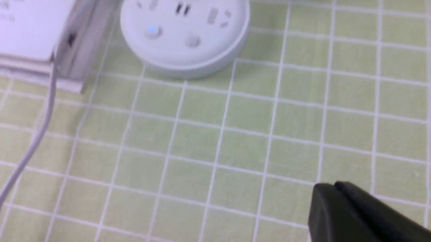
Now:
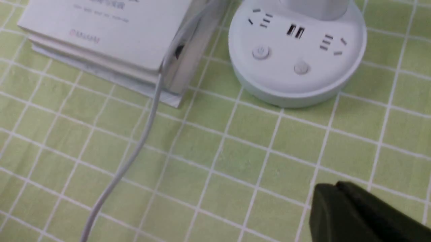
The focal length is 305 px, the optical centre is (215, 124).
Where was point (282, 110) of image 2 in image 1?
[185, 81]
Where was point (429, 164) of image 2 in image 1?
[319, 111]
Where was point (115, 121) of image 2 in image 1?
[17, 114]
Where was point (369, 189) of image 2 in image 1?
[269, 141]
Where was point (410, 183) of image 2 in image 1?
[305, 130]
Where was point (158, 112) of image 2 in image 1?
[60, 100]
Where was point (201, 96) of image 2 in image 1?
[104, 78]
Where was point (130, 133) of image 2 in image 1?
[33, 124]
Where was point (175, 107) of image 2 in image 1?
[78, 93]
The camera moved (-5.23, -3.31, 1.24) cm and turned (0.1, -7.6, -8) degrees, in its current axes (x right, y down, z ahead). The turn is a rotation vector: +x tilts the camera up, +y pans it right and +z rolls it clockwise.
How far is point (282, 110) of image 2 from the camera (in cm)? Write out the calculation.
In image 1: (185, 81)
Lens distortion: small
With the camera's turn undone = (185, 81) rotated by (-0.1, 7.6, 8) degrees = (232, 81)
Disparity in x = 232 - 282 = -50 px
Pixels from centre = 232 - 215 = 17 px
Depth = (focal length * move right - pixels from centre * move ahead) / disparity = (305 * (-5.23) - 17 * 1.24) / (-50) = (-1595.15 - 21.08) / (-50) = -1616.23 / (-50) = 32.3 cm
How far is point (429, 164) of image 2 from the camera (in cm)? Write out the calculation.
In image 1: (319, 111)
Lens distortion: small
With the camera's turn undone = (319, 111) rotated by (-0.1, 7.6, 8) degrees = (367, 129)
Disparity in x = 367 - 429 = -62 px
Pixels from centre = 367 - 215 = 152 px
Depth = (focal length * move right - pixels from centre * move ahead) / disparity = (305 * (-5.23) - 152 * 1.24) / (-62) = (-1595.15 - 188.48) / (-62) = -1783.63 / (-62) = 28.8 cm
